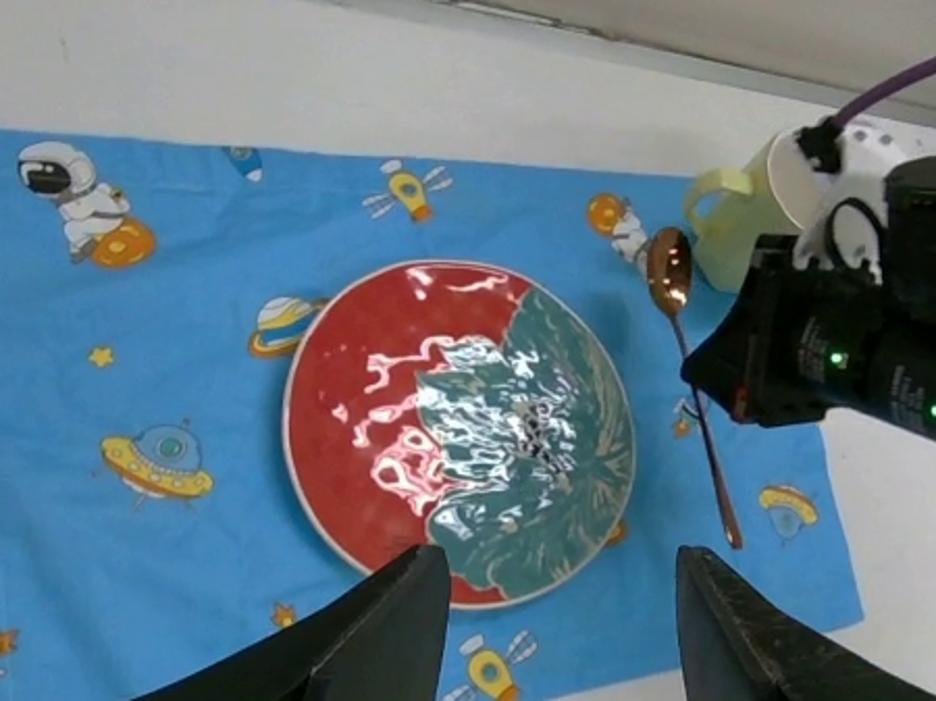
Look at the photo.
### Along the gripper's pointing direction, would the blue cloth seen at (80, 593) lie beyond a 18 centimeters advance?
no

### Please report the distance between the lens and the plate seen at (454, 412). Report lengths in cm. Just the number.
50

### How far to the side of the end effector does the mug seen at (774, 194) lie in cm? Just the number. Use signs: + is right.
13

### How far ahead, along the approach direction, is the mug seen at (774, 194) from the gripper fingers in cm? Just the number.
38

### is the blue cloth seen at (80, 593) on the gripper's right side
no

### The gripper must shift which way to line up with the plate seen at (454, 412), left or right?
left

